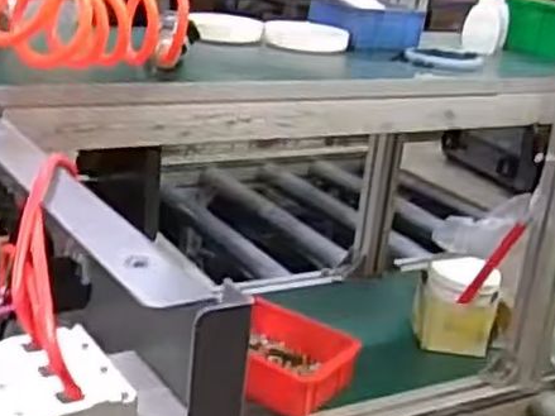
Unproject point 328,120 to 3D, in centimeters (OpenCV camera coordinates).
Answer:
(5.2, -9.0, 86.7)

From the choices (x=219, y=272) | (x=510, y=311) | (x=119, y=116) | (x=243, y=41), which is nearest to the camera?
(x=119, y=116)

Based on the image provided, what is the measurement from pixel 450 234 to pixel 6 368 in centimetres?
119.7

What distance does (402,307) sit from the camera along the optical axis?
1237 mm

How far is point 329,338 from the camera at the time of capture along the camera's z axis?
1.06 meters

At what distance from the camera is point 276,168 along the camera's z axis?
1950mm

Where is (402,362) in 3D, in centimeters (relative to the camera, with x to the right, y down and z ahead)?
(17.0, 20.9, 116.4)

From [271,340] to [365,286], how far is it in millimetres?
258

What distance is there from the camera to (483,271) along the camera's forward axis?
113.4 centimetres

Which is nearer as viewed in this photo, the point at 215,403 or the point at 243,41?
the point at 215,403

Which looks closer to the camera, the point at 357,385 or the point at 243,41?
the point at 243,41

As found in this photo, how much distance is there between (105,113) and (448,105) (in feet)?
1.24

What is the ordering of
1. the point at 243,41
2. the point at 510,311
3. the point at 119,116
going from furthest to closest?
the point at 510,311, the point at 243,41, the point at 119,116

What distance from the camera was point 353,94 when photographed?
859mm

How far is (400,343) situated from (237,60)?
459 millimetres

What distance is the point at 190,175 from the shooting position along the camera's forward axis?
1.91 m

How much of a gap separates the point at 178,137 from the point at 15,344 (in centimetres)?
49.2

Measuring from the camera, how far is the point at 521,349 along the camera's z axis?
1.10 meters

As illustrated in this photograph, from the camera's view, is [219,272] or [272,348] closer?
[272,348]

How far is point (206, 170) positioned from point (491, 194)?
63.7 cm

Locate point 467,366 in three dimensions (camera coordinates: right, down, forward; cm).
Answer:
(25.5, 21.2, 115.8)

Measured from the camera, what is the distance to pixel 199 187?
192.0 cm

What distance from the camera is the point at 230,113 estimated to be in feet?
2.58
